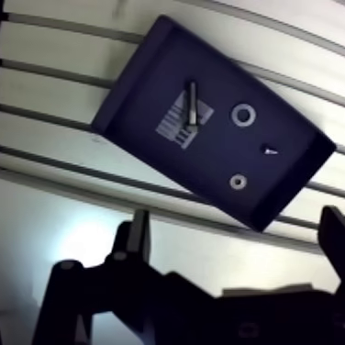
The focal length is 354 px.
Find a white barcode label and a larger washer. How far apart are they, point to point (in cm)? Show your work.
White barcode label: pixel (173, 133), depth ≈ 34.8 cm
Larger washer: pixel (243, 115), depth ≈ 33.7 cm
Difference across the image ≈ 7.0 cm
Depth difference = 34.8 - 33.7 = 1.1 cm
Distance = sqrt(difference across the image^2 + depth difference^2) = sqrt(7.0^2 + 1.1^2) = 7.1 cm
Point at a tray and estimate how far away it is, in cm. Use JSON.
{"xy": [204, 160], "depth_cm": 35.9}
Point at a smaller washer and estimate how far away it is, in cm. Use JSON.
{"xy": [239, 182], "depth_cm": 36.8}
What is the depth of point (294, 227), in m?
0.400
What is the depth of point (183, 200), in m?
0.388
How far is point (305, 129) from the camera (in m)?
0.340
